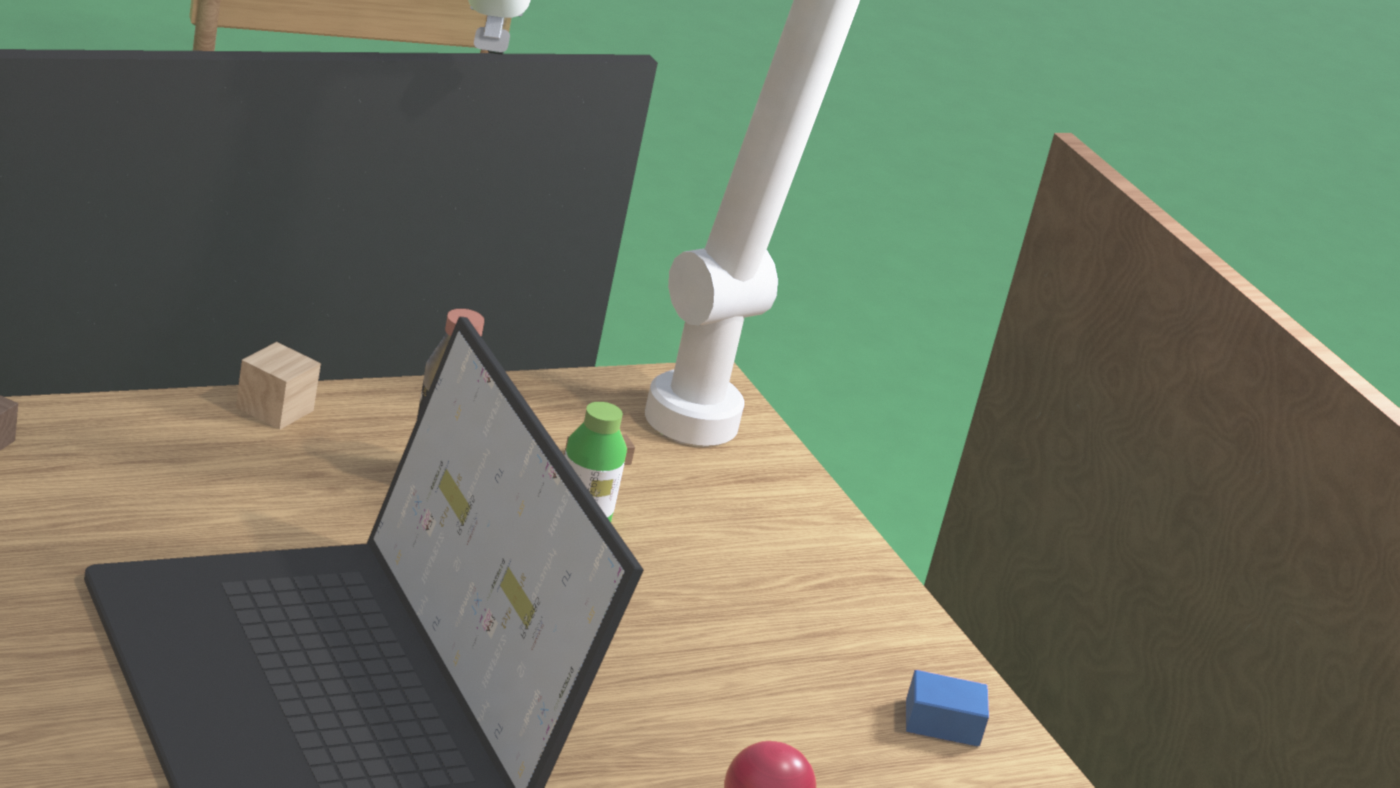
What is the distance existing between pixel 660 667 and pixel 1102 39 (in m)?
3.769

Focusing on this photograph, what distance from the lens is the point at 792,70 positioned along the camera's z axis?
219.1 centimetres

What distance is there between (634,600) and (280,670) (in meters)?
0.324

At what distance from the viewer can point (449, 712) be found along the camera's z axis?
6.380 ft

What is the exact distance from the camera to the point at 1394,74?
5786 mm

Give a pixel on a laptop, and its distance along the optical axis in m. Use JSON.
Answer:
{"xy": [389, 619], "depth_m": 2.032}

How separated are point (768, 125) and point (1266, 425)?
51.3 cm

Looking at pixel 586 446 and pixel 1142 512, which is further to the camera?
pixel 1142 512

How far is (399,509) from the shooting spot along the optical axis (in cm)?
207.8

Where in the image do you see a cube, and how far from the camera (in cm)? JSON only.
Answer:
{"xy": [277, 385], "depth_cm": 224.7}

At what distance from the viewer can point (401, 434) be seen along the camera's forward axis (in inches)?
90.39

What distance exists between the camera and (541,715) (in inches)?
73.00

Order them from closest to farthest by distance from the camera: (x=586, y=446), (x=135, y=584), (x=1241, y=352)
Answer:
(x=135, y=584), (x=586, y=446), (x=1241, y=352)

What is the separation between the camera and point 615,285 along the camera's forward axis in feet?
13.642

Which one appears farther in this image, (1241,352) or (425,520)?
(1241,352)

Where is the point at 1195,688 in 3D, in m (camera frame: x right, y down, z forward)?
(0.452, 0.269, 2.424)

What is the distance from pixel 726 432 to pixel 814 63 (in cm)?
37.1

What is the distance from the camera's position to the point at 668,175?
456.0 cm

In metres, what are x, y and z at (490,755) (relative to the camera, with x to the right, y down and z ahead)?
(-0.150, 0.260, 1.907)
